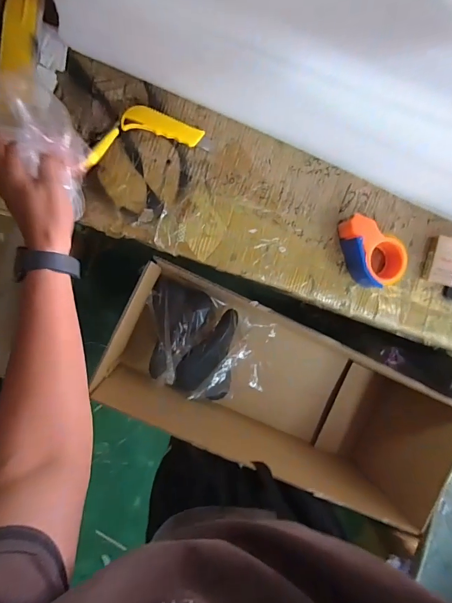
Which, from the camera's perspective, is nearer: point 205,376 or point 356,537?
point 205,376

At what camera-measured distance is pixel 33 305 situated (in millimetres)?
409

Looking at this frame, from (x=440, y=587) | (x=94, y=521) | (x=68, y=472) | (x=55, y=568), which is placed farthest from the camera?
(x=94, y=521)

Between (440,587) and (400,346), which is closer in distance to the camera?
(440,587)

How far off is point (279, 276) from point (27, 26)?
1.737ft

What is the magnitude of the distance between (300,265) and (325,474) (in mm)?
677

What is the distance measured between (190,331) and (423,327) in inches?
21.64

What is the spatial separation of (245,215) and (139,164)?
19.8cm

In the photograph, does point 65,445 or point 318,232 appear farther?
point 318,232

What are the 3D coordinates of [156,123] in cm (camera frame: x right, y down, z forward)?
(-11.3, -29.3, 60.3)

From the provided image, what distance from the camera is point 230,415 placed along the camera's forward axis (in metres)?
1.018

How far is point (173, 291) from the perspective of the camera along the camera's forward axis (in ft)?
3.103

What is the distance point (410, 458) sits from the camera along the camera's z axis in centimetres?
93.7

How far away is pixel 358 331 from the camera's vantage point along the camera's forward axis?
119.9 cm

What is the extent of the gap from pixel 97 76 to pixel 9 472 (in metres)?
0.586

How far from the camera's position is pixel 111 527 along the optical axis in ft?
4.189

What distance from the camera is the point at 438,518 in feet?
2.695

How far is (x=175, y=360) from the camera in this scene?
0.946 metres

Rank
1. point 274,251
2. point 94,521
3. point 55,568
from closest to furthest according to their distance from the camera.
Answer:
point 55,568 → point 274,251 → point 94,521

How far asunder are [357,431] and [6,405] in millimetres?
981

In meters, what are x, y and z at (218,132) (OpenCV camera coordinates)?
(-0.012, -0.291, 0.629)

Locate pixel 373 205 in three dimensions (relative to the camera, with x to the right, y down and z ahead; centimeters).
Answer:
(27.9, -18.1, 67.1)

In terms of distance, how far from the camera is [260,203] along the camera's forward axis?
25.49 inches
